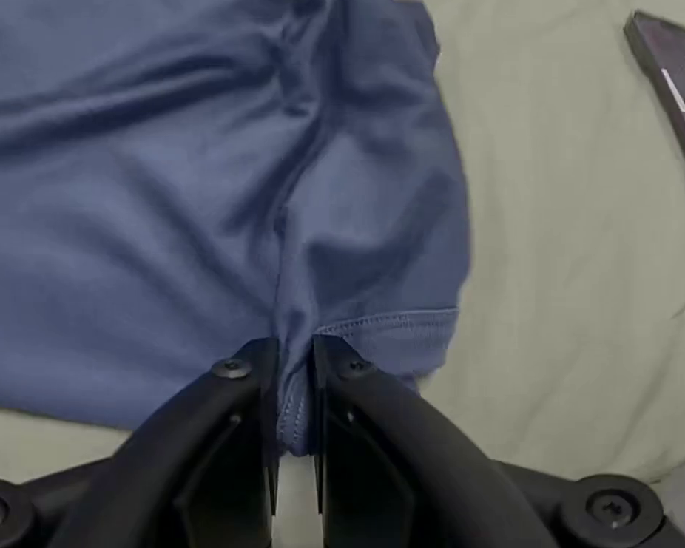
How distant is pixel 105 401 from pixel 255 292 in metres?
0.06

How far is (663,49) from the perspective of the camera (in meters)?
0.20

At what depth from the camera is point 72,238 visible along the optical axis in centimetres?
11.5

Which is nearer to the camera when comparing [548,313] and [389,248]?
[389,248]

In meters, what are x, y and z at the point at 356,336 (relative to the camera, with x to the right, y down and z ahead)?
(0.004, 0.017, 0.113)

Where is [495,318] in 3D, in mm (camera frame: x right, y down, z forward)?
(55, 18, 149)

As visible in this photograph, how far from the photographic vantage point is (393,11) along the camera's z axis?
0.15 meters

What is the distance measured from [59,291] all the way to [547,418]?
166 millimetres

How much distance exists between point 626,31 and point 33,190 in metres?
0.35

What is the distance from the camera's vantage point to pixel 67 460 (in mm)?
126

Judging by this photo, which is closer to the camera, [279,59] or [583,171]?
[279,59]

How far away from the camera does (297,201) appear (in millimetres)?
121

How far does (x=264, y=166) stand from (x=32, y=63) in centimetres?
12.6

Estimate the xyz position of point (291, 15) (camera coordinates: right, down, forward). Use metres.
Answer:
(-0.023, -0.120, 0.170)

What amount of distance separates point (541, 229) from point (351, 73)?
9.8cm

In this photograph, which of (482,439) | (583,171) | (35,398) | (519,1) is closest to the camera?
(35,398)

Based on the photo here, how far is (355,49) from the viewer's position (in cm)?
13.9

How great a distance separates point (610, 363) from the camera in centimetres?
14.6

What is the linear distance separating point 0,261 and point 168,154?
6.9cm

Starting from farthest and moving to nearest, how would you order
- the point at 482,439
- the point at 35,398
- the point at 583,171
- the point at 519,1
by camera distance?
the point at 519,1
the point at 583,171
the point at 482,439
the point at 35,398

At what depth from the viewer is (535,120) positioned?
0.18m

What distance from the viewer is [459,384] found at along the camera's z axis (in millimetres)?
143

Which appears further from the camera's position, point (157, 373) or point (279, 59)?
point (279, 59)
